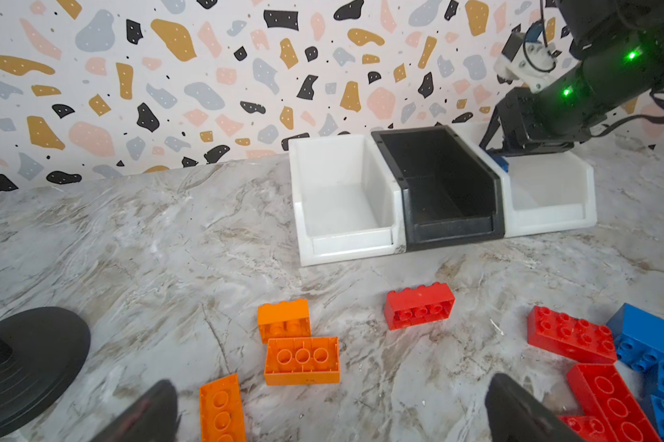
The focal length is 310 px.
Which half of the picture (right or left) would you mask so that the blue lego located at x=639, y=329 stays visible?
Left.
Which vertical line of a 3x3 composition grid lies closer to the blue lego located at x=639, y=329: left or right?
Right.
Panning which way, right or left, would bring the red lego located at x=577, y=339 through the centre of the view before it exits?
Right.
